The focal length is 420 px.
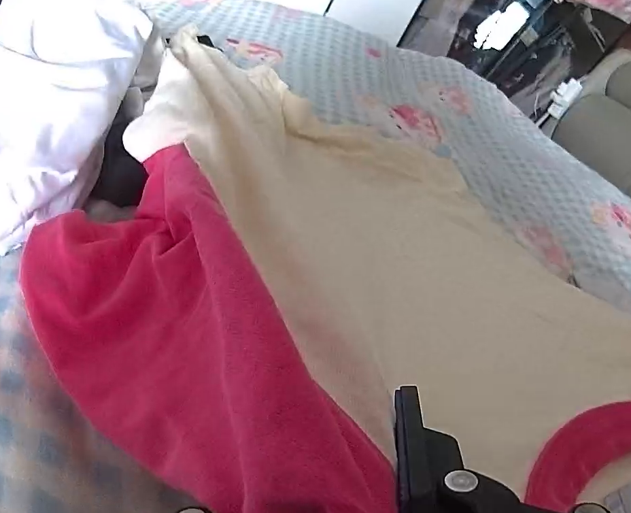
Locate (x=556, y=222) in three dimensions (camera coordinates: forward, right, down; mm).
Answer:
(677, 437, -71)

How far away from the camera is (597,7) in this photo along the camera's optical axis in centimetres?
132.7

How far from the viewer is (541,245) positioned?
0.608 m

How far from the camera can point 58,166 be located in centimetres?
24.7

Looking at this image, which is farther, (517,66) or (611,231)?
(517,66)

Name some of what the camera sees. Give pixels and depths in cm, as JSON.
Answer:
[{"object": "bed", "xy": [532, 167], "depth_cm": 82.9}]

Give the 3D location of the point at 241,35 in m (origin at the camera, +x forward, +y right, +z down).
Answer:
(0.826, -0.178, -0.484)

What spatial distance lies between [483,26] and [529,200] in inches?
65.23

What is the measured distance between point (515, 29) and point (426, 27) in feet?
1.610

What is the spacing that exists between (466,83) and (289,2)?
120.8cm

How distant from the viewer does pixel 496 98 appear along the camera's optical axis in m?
1.083

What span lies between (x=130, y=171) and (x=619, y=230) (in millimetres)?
857

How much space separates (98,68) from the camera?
29.2 cm

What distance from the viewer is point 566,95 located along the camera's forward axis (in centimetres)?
133.2

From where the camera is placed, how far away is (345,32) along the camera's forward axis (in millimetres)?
971

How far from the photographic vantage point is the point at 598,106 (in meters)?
1.217

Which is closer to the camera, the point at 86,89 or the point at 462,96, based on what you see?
the point at 86,89

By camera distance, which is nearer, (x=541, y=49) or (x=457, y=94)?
(x=457, y=94)
